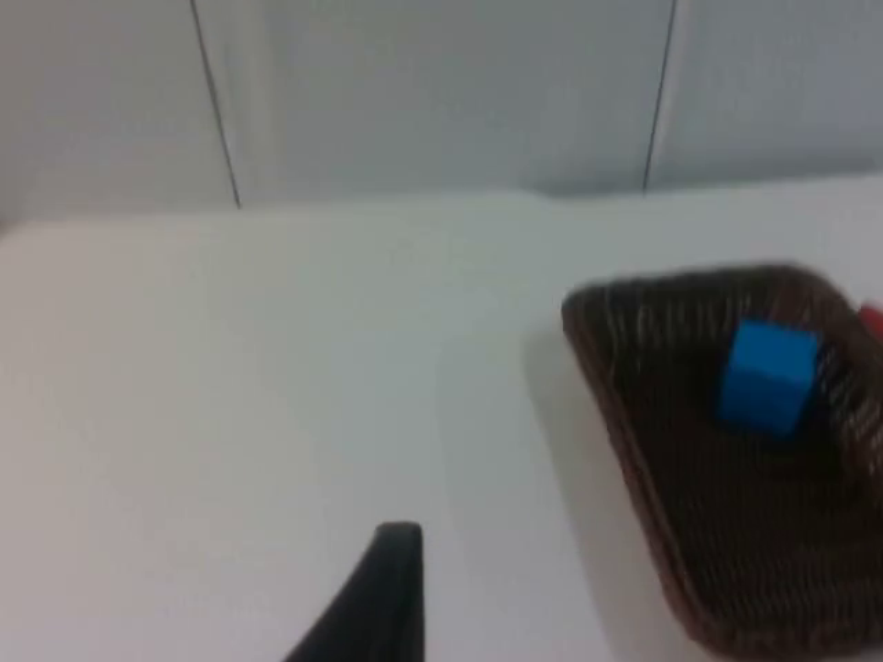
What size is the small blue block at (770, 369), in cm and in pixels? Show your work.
Actual size ≈ 6.7 cm
Edge pixels: (755, 427), (782, 327)
Size in pixels = √((782 - 755)² + (427 - 327)²) = 104 px
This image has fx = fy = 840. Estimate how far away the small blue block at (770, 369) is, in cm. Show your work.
Distance = focal length × actual size / size in pixels = 840 × 6.7 / 104 = 54.1 cm
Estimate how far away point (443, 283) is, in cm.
70.8
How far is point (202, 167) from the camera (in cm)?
75.9
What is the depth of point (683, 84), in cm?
77.3
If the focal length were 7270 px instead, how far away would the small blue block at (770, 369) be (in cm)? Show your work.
Distance = focal length × actual size / size in pixels = 7270 × 6.7 / 104 = 468.4 cm
